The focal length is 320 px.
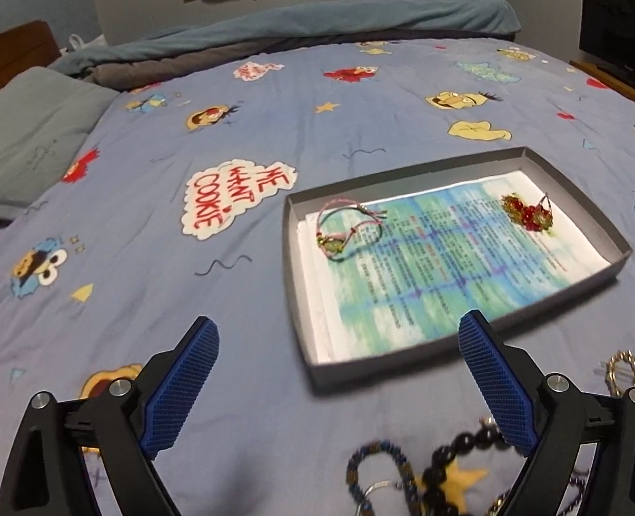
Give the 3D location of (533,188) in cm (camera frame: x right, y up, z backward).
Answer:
(24.9, 7.7, -31.0)

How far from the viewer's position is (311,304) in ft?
0.871

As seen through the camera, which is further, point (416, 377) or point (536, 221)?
point (536, 221)

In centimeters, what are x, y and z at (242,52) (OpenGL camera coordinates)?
(-26.0, 67.0, -90.0)

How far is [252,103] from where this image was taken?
0.605 m

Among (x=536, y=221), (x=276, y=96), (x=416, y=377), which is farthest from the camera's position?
(x=276, y=96)

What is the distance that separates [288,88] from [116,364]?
2.051 ft

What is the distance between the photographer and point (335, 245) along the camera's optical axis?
1.005 feet

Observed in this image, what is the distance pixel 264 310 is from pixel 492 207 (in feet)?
0.820

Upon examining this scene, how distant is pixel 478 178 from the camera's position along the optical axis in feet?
1.096

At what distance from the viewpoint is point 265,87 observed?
0.665 metres

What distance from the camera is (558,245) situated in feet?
0.823

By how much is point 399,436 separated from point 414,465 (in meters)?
0.023

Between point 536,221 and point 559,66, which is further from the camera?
point 559,66

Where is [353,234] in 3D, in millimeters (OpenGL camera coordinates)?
(34, 23, -313)

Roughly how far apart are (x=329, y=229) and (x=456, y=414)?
208 mm

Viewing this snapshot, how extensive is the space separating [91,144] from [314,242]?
2.085ft

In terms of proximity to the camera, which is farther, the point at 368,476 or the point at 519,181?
the point at 519,181

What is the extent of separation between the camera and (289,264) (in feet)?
0.881

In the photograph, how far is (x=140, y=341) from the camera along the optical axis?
25.7 centimetres

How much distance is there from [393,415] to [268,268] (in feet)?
0.558

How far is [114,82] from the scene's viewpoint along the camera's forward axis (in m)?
0.859

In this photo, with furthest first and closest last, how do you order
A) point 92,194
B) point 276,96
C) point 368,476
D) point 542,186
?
point 276,96 > point 92,194 > point 542,186 > point 368,476
